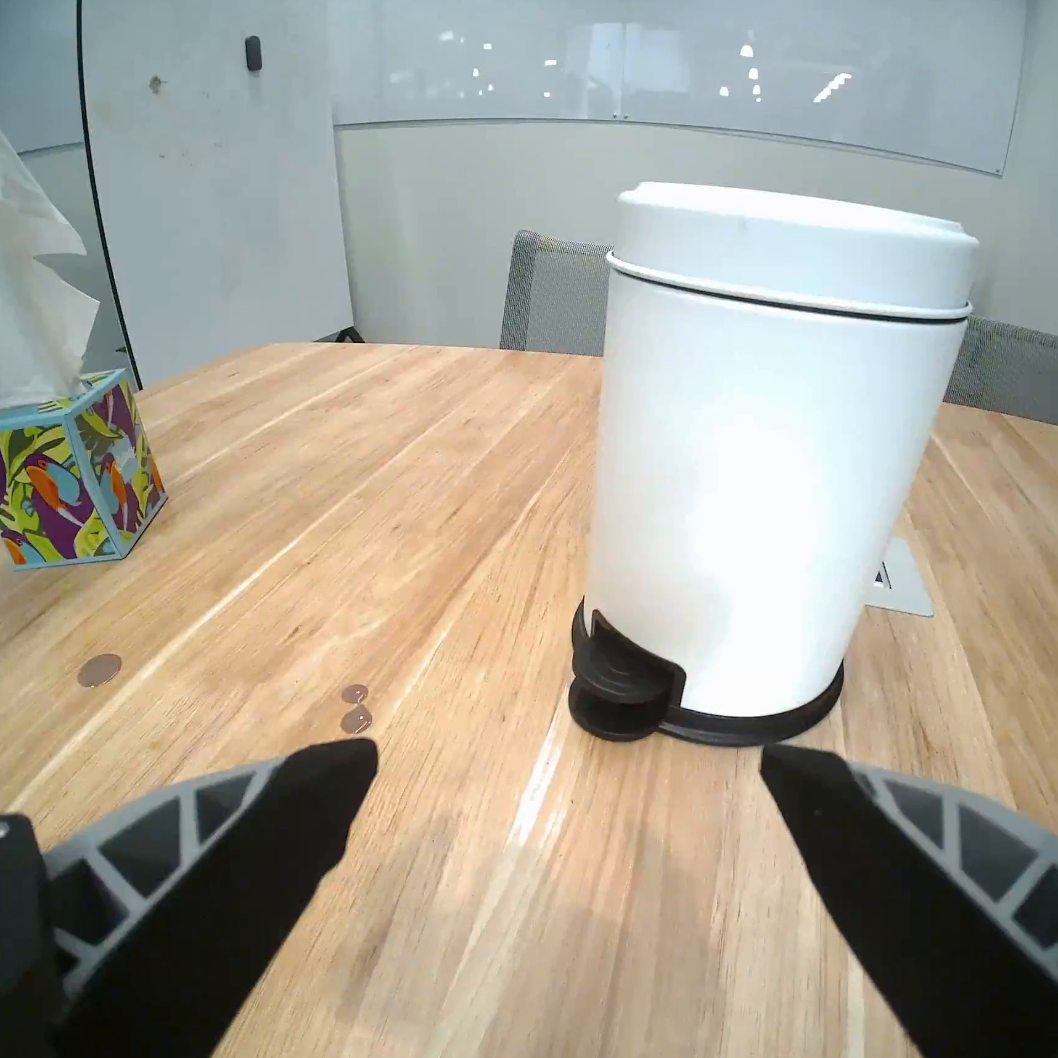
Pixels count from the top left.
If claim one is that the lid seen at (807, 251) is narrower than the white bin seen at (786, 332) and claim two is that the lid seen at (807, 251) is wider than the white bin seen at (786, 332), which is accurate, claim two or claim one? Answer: claim one
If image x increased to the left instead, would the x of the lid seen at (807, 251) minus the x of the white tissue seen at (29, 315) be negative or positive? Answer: negative
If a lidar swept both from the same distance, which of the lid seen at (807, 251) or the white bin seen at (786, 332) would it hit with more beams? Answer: the white bin
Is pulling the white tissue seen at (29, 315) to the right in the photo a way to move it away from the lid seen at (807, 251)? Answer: no
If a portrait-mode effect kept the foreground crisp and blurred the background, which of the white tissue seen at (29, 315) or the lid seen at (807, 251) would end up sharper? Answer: the lid
